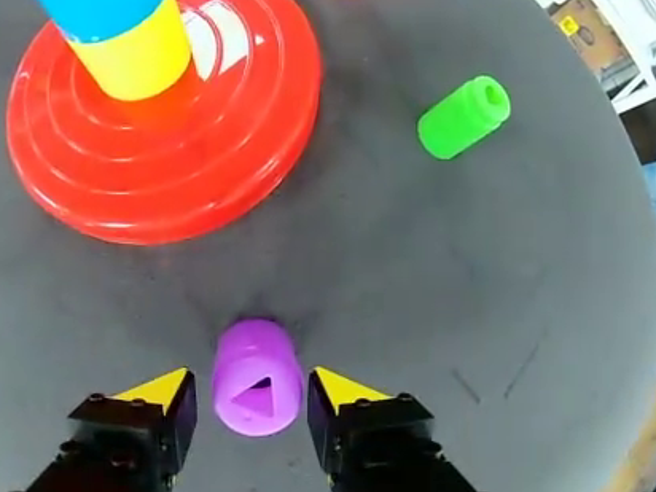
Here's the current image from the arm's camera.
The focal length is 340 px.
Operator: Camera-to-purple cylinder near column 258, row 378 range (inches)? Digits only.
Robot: 4
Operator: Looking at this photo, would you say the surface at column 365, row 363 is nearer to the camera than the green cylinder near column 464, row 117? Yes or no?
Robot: No
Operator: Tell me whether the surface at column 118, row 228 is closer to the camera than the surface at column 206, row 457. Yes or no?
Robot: Yes
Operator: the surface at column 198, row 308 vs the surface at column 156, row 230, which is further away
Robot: surface at column 198, row 308
